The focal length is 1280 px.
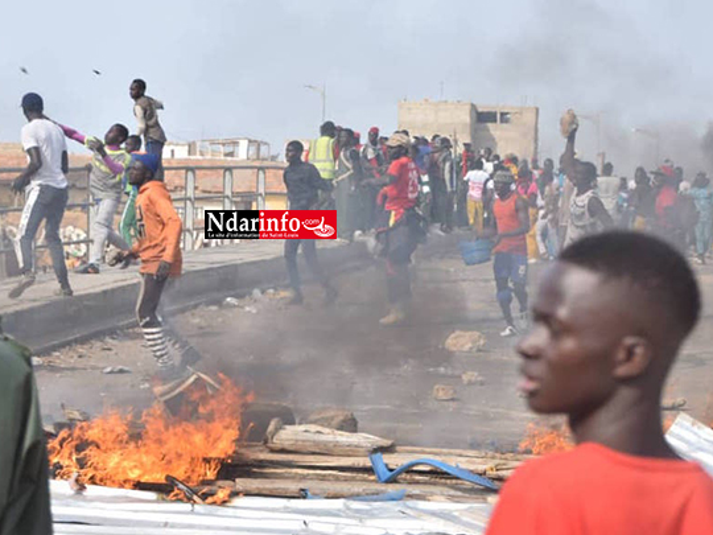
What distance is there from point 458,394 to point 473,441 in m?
1.85

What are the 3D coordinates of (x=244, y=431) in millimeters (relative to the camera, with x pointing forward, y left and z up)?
(6837, 598, -877)

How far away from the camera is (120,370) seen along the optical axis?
10454mm

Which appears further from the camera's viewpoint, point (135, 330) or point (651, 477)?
point (135, 330)

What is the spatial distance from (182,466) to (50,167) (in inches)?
259

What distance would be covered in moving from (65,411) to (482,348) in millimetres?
6162

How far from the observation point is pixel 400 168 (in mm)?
14191

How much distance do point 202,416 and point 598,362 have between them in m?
5.42

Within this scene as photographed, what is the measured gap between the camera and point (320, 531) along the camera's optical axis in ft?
16.1

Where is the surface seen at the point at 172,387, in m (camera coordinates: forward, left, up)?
(7.44, 1.07, -0.70)

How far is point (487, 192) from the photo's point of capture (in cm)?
2001

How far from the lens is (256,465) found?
581 cm

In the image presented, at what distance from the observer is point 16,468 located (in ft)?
8.26

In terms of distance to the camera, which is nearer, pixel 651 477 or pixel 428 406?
pixel 651 477

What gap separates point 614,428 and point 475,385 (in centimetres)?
895

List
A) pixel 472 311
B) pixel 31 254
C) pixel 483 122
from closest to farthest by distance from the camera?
pixel 31 254 → pixel 472 311 → pixel 483 122

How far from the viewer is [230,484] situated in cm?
549

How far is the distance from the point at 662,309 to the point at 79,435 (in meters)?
4.54

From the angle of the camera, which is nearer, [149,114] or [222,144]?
[149,114]

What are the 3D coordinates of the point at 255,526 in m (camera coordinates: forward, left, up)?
(5.02, 0.40, -1.02)

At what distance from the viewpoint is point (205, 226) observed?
19873mm

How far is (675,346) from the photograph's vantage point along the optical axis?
1.78 m

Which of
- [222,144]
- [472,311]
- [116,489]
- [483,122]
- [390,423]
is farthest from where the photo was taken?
[483,122]
